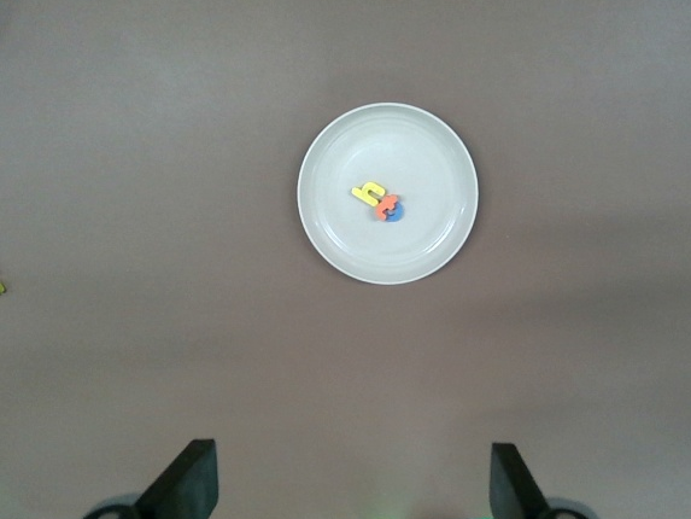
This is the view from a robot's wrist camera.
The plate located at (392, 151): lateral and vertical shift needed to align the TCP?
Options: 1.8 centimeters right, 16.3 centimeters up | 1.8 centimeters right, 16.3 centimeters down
1.8 centimeters right, 16.3 centimeters up
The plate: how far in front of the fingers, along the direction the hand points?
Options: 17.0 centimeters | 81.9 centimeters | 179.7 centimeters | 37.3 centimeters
37.3 centimeters
